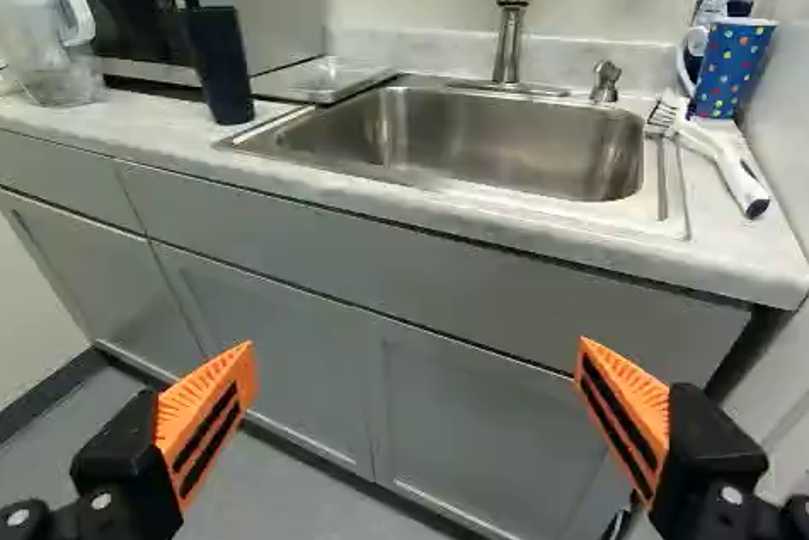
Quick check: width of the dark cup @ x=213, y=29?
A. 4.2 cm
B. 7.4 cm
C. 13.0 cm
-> B.
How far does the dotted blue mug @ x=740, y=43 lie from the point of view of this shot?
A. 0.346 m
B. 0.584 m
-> B.
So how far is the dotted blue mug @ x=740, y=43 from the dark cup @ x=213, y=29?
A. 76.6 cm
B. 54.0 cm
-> A.
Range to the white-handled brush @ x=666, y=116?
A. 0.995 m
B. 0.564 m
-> B.
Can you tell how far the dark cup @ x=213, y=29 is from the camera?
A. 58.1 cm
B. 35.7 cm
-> A.
